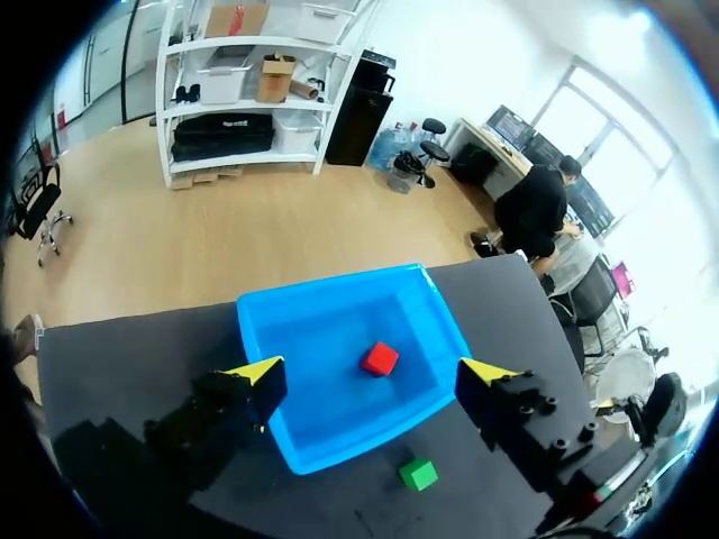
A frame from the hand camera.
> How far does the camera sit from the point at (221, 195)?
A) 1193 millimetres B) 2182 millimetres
A
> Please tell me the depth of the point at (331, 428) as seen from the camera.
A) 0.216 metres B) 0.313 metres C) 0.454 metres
A
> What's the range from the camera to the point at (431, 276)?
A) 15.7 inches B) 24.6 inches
A
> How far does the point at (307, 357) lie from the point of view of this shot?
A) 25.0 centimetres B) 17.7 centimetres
A
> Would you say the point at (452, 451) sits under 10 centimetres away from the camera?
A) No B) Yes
A
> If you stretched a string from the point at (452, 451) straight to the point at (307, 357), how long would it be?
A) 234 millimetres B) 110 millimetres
A
